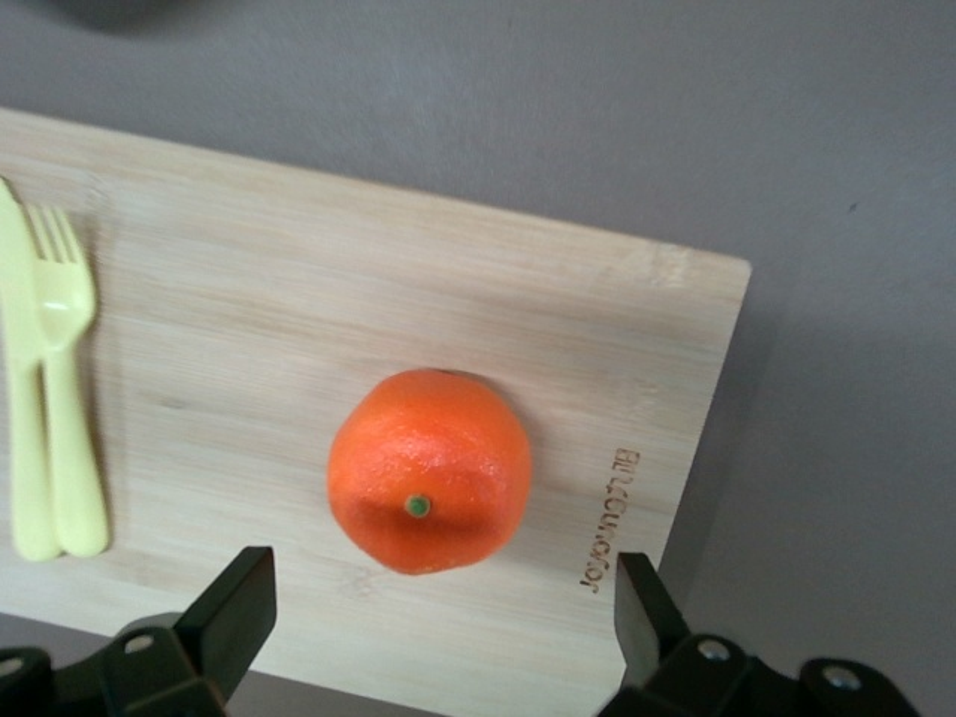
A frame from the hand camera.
Does the rectangular bamboo cutting board or the orange sit farther from the camera?
rectangular bamboo cutting board

The orange: how wide in cm? Number only.
7.3

